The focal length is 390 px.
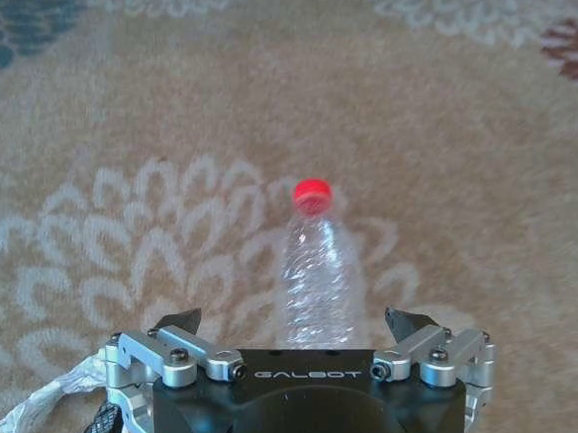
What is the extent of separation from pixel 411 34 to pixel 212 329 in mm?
489

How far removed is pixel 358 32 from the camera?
0.552 meters

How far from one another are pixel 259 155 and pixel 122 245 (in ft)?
0.523

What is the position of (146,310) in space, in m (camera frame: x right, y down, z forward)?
(-0.110, 0.073, 0.293)

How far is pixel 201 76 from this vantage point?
1.556 feet

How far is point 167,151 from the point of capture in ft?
1.299

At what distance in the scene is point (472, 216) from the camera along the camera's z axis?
36.3 cm

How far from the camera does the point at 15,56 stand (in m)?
0.485

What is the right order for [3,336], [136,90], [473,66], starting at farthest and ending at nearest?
[473,66] > [136,90] > [3,336]

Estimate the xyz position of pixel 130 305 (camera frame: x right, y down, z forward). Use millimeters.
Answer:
(-124, 70, 295)

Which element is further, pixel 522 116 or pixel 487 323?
pixel 522 116

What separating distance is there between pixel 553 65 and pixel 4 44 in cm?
72.1

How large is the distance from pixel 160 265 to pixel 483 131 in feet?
1.204

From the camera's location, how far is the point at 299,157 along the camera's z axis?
39.9 centimetres

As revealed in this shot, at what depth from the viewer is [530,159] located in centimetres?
41.3

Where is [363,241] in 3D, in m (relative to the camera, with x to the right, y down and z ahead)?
(0.065, 0.022, 0.341)

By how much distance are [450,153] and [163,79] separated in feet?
1.119

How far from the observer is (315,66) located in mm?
496

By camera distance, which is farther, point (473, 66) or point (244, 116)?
point (473, 66)

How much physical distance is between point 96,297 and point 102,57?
341mm

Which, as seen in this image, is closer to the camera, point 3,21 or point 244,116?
point 244,116

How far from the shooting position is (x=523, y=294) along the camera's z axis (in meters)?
0.317

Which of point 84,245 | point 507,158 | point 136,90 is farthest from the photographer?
point 136,90
